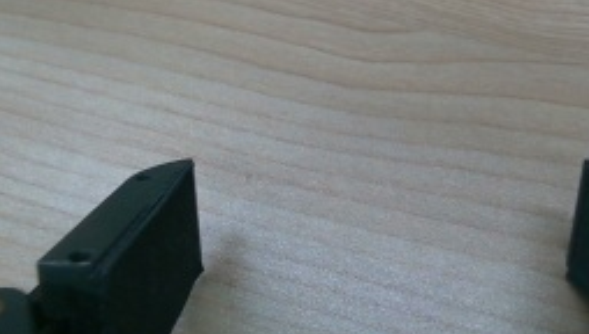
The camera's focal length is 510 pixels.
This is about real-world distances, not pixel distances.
The spot at <31, 47> and the spot at <124, 103> sit about 3.7 centimeters from each other.
For the spot at <17, 193> versus the spot at <571, 263>, closer to the camera is the spot at <571, 263>.
In the real scene, the spot at <532, 186> and the spot at <402, 107> are separated by 3.6 centimeters, point to point.
In the real scene, the spot at <571, 263> and the spot at <279, 189> are separated by 6.6 centimeters, point to point.
Measured from the camera, the spot at <279, 189> is 12.0 centimeters away.
